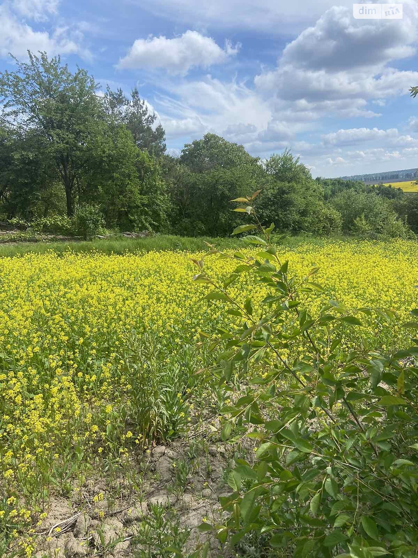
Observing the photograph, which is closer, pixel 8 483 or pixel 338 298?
pixel 8 483

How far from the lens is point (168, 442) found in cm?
312

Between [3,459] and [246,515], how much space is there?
2729 mm

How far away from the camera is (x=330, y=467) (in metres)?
1.02

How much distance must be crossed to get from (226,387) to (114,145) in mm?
27829

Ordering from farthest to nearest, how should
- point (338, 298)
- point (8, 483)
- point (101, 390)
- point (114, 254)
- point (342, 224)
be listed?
point (342, 224) > point (114, 254) > point (338, 298) > point (101, 390) > point (8, 483)

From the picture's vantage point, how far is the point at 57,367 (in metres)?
4.45

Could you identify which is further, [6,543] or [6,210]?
[6,210]

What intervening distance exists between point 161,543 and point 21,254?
1364 centimetres

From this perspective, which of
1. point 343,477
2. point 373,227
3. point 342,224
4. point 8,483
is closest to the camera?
point 343,477

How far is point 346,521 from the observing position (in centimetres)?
91

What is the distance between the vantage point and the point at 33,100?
2509 centimetres

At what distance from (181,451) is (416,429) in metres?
2.29

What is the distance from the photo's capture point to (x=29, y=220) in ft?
91.0

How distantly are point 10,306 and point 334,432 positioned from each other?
6289 mm

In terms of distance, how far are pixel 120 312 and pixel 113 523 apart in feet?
12.5

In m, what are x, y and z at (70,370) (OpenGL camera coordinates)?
(-1.60, -1.07, -3.88)

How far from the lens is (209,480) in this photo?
2.66 meters

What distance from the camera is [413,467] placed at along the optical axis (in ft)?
4.13

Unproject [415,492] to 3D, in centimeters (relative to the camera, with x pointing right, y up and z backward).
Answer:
(63, -65, -102)

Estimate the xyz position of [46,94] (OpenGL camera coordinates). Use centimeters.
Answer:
(-1265, 1433, -2591)

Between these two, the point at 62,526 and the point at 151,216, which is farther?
the point at 151,216

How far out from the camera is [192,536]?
217 centimetres
